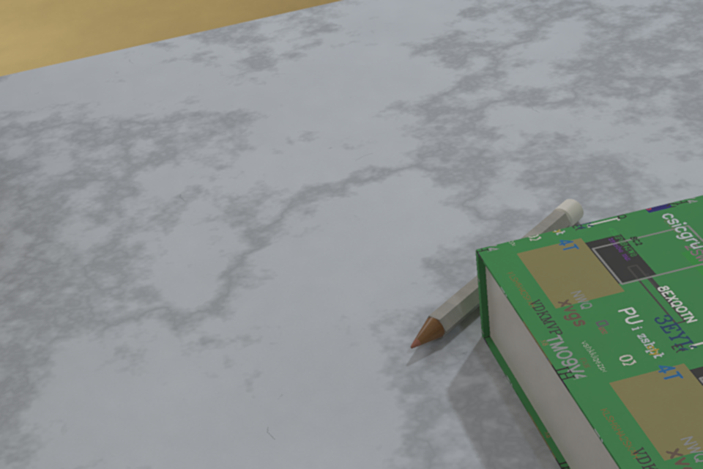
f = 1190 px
closest to cam between the spot at <431, 441> and the spot at <98, 66>?
=> The spot at <431, 441>.
The spot at <503, 287>: more than 0.25 meters from the lens or not?
=> Yes.
How far is the spot at <431, 441> from the spot at <98, 66>? Round it.
=> 0.33 meters.
Please tell me the depth of the spot at <611, 375> as seen from the camera. Round it.
=> 0.30 meters.
